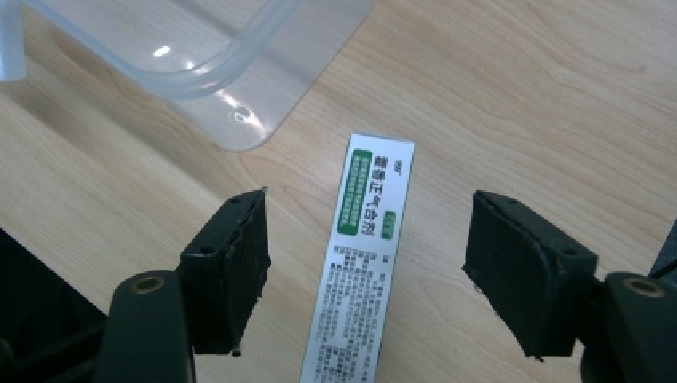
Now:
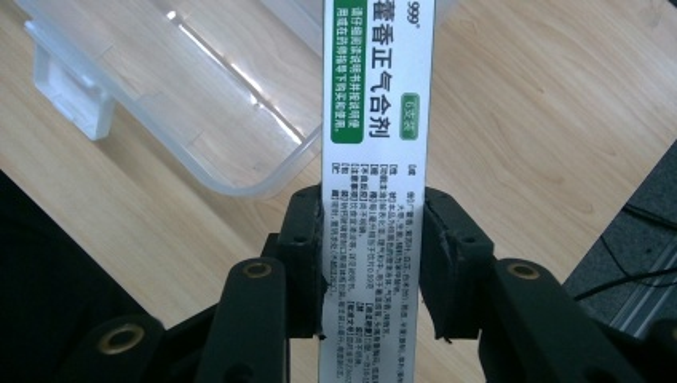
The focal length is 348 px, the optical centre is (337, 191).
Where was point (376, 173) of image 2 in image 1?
moved
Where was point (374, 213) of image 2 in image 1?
moved
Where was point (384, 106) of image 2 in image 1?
moved
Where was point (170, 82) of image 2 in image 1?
[120, 31]
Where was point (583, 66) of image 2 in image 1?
out of view
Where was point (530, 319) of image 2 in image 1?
on the gripper
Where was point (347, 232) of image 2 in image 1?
moved
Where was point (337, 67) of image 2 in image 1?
moved
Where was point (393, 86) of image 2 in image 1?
moved
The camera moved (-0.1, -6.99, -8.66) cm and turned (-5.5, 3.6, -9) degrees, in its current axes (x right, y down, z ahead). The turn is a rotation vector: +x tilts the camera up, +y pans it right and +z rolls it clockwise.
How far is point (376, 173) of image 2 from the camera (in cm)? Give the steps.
Match in image 1: it moved, so can't triangulate
Estimated depth ≈ 9.3 cm
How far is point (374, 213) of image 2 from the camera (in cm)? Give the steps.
Match in image 1: it moved, so can't triangulate
Estimated depth ≈ 9.4 cm
